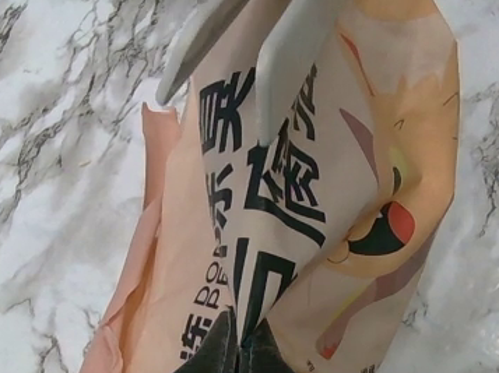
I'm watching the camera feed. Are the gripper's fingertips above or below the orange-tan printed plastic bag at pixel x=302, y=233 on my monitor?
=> below
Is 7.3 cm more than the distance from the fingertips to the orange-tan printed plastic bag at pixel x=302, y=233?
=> yes
